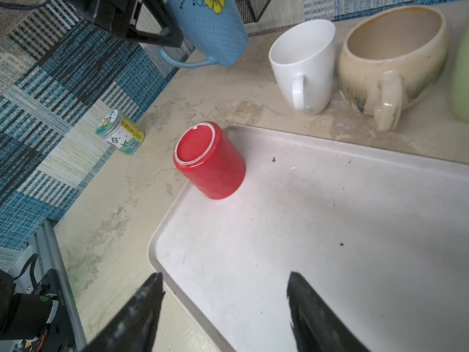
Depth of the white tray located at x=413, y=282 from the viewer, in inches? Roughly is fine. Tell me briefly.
The white tray located at x=413, y=282 sits about 7 inches away.
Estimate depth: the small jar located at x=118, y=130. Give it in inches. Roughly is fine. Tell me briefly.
Looks like 20 inches.
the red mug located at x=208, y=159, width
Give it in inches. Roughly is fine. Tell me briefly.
Maybe 3 inches.
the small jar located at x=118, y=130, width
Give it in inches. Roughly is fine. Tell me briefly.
Probably around 3 inches.
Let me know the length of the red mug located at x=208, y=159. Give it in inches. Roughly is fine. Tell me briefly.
It's 5 inches long.
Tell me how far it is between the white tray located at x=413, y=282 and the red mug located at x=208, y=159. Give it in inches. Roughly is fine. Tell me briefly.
It's about 9 inches.
